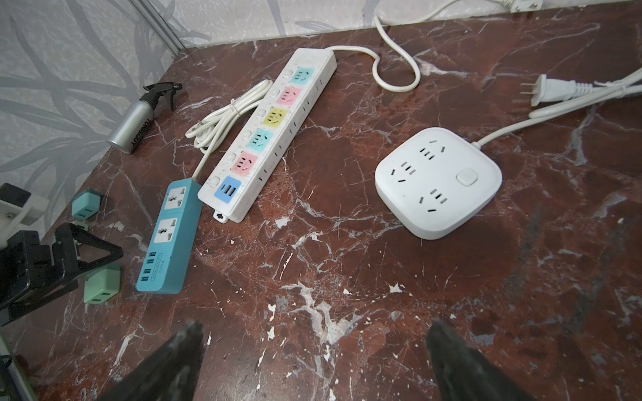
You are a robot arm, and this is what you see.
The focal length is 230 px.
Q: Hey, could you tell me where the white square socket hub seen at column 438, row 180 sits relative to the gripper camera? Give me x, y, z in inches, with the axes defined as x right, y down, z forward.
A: [5.0, -0.8, 9.0]
